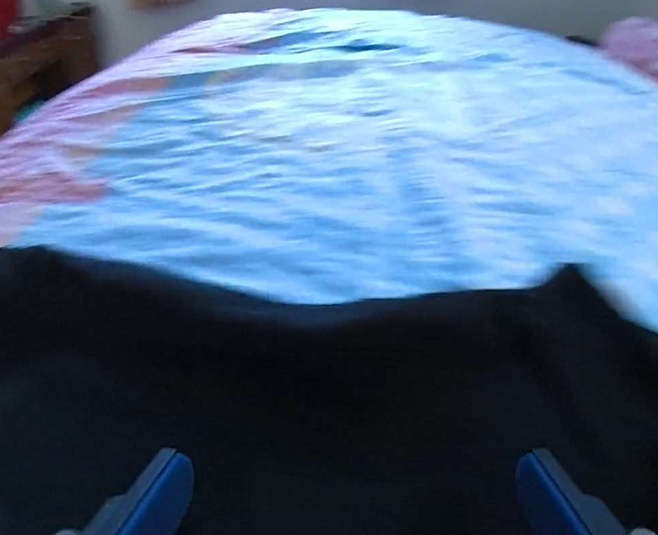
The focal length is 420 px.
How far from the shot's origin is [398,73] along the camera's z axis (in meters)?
0.497

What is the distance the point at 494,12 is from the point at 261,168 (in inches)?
84.39

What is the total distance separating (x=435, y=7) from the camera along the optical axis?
179.8cm

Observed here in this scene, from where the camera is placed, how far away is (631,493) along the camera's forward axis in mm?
108

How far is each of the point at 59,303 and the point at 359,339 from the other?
4.86 inches

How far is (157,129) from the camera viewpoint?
38.3cm

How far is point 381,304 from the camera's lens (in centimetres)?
15.6

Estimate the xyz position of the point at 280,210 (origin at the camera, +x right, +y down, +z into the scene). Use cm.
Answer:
(-3.1, -3.7, 26.4)

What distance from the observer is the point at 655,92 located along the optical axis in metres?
0.666

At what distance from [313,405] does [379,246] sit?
0.400ft

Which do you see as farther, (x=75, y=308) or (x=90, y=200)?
(x=90, y=200)

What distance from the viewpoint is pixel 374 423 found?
131 millimetres

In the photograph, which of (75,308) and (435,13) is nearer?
(75,308)

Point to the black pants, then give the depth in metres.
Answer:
(296,404), 0.131 metres

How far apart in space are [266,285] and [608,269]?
210 mm

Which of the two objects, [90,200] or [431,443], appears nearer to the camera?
[431,443]

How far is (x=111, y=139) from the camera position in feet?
1.208

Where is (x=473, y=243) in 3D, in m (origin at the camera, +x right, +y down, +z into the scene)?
(0.084, -0.016, 0.235)
